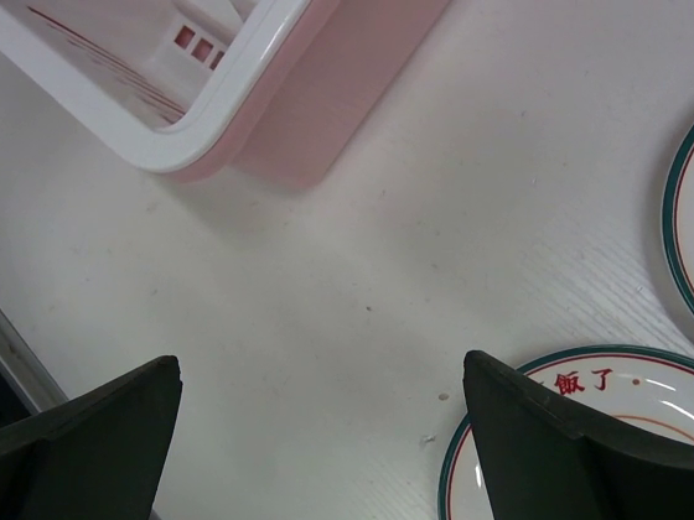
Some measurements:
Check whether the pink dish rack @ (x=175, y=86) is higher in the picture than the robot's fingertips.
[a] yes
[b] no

[a] yes

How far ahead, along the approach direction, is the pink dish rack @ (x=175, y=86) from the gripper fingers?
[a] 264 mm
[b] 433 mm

[a] 264 mm

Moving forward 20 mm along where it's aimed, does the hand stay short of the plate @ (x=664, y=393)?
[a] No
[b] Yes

[b] Yes

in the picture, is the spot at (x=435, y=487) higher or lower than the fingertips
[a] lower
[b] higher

[a] lower

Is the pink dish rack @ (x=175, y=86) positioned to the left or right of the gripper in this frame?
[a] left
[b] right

[a] left

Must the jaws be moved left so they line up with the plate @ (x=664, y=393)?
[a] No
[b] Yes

[a] No

